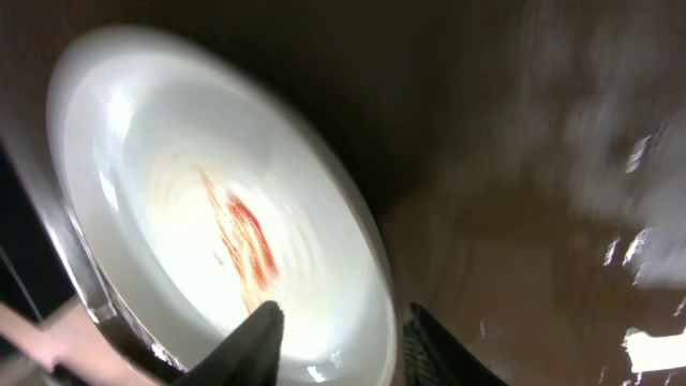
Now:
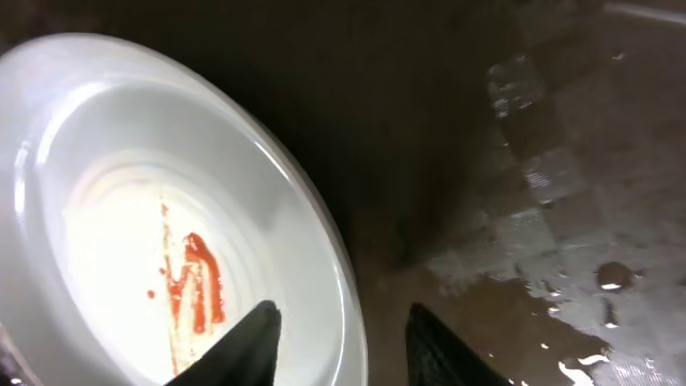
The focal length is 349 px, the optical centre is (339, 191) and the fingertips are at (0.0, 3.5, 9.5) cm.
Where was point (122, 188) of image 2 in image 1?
[178, 180]
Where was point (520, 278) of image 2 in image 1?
[526, 172]
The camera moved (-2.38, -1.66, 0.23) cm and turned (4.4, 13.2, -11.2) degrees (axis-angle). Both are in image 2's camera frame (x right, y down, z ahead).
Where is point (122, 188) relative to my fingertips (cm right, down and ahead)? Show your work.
In image 1: (178, 180)
Lens distortion: small
With the camera's turn undone = (178, 180) rotated by (-4.4, -13.2, 11.2) degrees = (72, 163)
Disparity in x = 72 - 122 = -50 px
Pixels from centre = 72 - 339 = -267 px
Depth = (focal length × move right - pixels from centre × move ahead) / disparity = (349 × (-2.38) - (-267) × 0.23) / (-50) = (-830.62 - (-61.41)) / (-50) = -769.21 / (-50) = 15.4 cm
Right of the camera = (x - centre x) × depth / focal length = (122 - 339) × 15.4 / 349 = -9.6 cm
Down from the camera = (y - centre y) × depth / focal length = (188 - 191) × 15.4 / 349 = -0.1 cm
From the fingertips = (right, down, depth) - fingertips = (-9.6, -0.1, 15.4) - (0.0, 3.5, 9.5) = (-9.6, -3.6, 5.9) cm
Between the fingers? no
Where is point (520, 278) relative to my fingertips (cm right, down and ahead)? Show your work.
In image 1: (526, 172)
Lens distortion: small
With the camera's turn undone = (526, 172) rotated by (-4.4, -13.2, 11.2) degrees = (431, 225)
Disparity in x = 431 - 520 = -89 px
Pixels from centre = 431 - 339 = 92 px
Depth = (focal length × move right - pixels from centre × move ahead) / disparity = (349 × (-2.38) - 92 × 0.23) / (-89) = (-830.62 - 21.16) / (-89) = -851.78 / (-89) = 9.6 cm
Right of the camera = (x - centre x) × depth / focal length = (520 - 339) × 9.6 / 349 = 5.0 cm
Down from the camera = (y - centre y) × depth / focal length = (278 - 191) × 9.6 / 349 = 2.4 cm
From the fingertips = (right, down, depth) - fingertips = (5.0, 2.4, 9.6) - (0.0, 3.5, 9.5) = (5.0, -1.1, 0.1) cm
Between the fingers? no
